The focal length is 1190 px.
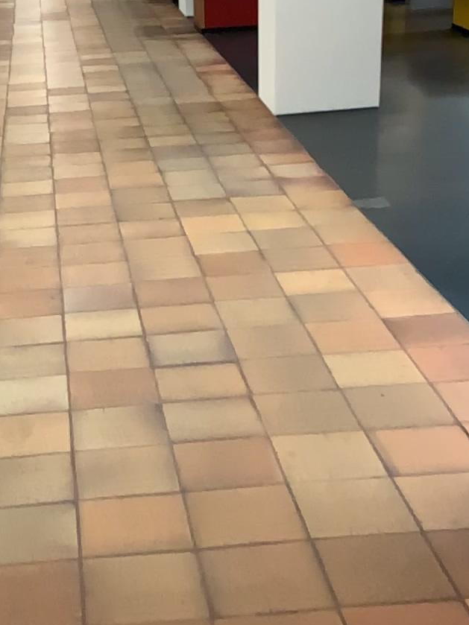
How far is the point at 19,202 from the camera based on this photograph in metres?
4.92

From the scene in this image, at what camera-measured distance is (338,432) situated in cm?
308

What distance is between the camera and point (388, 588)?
2.44m

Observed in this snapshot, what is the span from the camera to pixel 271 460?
2.95 meters

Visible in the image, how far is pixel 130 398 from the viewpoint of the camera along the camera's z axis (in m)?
3.26

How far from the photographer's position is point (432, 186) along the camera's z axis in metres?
4.95

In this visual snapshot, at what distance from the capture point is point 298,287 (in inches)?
158

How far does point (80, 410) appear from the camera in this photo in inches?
126
